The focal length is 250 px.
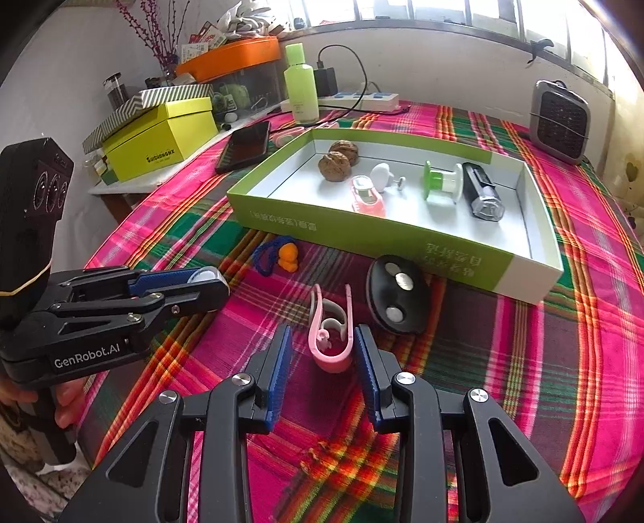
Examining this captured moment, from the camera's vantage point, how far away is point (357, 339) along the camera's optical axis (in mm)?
108

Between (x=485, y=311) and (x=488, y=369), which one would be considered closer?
(x=488, y=369)

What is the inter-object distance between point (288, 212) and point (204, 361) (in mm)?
112

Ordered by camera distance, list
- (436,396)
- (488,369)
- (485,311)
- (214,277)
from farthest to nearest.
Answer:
(214,277), (485,311), (488,369), (436,396)

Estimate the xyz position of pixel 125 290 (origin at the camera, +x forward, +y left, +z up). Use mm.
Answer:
(133, 135, -14)

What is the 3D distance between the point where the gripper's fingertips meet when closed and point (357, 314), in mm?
26

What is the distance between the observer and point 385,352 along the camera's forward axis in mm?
95

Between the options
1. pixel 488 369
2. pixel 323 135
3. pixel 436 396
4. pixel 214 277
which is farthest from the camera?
pixel 323 135

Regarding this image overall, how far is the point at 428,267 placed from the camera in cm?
14.2

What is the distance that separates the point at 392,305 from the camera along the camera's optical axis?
0.120 metres

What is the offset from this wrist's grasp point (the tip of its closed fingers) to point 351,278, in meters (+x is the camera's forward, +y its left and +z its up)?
(0.028, -0.019, 0.031)

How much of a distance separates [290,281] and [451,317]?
10.4 cm

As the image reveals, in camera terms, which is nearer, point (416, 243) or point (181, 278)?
point (416, 243)

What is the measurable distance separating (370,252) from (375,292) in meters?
0.044

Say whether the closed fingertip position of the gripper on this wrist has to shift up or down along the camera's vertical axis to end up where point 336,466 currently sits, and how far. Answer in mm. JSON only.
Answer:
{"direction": "down", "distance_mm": 55}

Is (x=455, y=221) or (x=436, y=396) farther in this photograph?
(x=455, y=221)

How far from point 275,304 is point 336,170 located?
137mm

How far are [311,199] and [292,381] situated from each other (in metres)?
0.156

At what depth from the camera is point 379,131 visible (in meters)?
0.225

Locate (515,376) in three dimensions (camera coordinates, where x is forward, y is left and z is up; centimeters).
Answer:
(9.5, -10.7, -5.8)

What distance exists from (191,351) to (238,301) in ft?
0.154

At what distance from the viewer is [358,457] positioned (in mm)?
90

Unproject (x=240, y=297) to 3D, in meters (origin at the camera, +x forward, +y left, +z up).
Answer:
(0.162, 0.054, -0.019)

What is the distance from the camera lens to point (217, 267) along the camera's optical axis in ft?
0.607

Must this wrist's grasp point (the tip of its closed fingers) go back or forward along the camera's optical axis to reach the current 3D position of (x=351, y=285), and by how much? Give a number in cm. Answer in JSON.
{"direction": "forward", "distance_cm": 2.5}

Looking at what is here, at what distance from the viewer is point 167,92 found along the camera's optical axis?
31.5 centimetres

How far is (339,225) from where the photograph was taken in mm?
152
